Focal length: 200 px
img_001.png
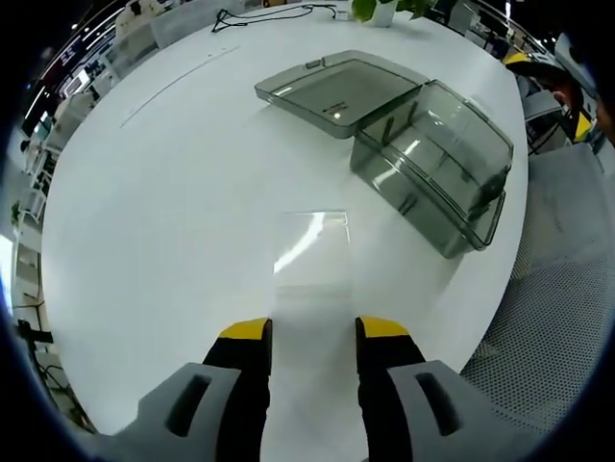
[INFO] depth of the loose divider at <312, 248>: 13.7cm
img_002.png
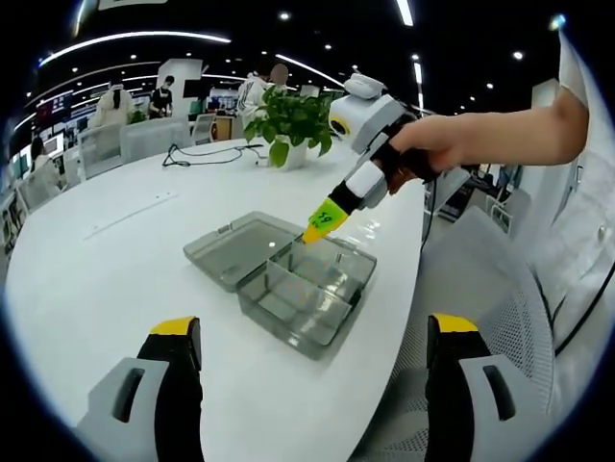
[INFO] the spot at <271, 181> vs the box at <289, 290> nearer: The box at <289, 290>
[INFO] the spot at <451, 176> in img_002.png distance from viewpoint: 129.1cm
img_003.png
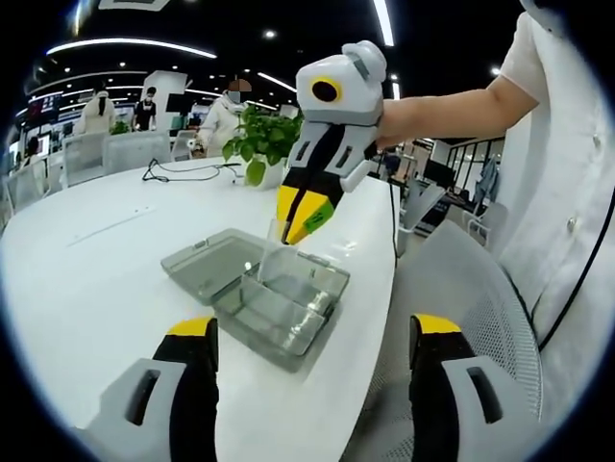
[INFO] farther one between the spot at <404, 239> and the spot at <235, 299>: The spot at <404, 239>
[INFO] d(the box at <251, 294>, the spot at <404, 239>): 116.8cm
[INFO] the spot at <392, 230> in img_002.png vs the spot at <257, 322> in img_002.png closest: The spot at <257, 322> in img_002.png
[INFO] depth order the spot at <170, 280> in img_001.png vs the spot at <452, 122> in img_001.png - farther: The spot at <452, 122> in img_001.png
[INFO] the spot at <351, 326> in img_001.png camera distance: 12.0cm
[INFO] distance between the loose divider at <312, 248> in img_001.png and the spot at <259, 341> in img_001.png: 7.3cm
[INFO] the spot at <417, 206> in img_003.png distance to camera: 141.2cm
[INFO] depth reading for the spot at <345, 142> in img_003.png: 17.3cm
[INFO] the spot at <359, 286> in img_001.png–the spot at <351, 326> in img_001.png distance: 2.8cm
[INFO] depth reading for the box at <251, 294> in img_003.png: 23.5cm
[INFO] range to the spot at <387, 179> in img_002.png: 19.3cm
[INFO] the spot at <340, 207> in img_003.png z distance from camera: 72.5cm
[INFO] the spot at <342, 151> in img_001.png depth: 16.4cm
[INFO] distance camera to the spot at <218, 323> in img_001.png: 12.0cm
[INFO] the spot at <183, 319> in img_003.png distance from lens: 19.5cm
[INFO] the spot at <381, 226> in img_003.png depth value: 63.5cm
